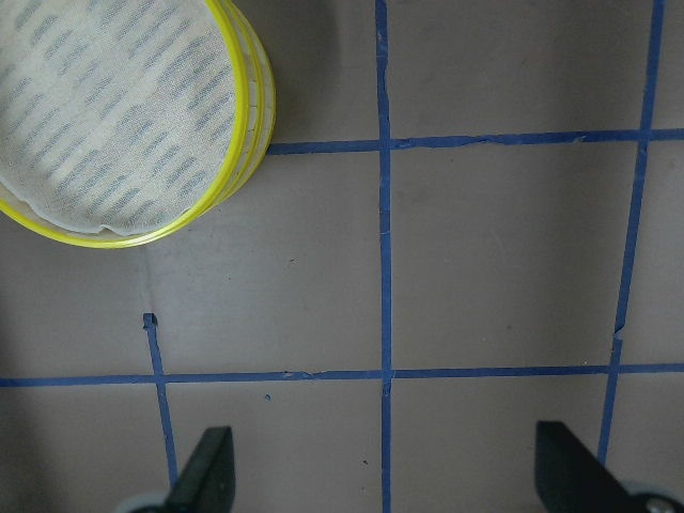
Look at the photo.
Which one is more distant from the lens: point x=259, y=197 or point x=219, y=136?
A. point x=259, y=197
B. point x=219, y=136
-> A
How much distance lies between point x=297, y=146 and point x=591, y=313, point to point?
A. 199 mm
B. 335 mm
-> B
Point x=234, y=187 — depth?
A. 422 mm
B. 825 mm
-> A
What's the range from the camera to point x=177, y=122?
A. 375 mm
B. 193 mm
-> A
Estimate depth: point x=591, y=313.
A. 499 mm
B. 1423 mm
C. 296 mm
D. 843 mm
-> A
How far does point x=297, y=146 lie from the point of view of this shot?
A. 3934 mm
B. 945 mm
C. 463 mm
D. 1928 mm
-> C
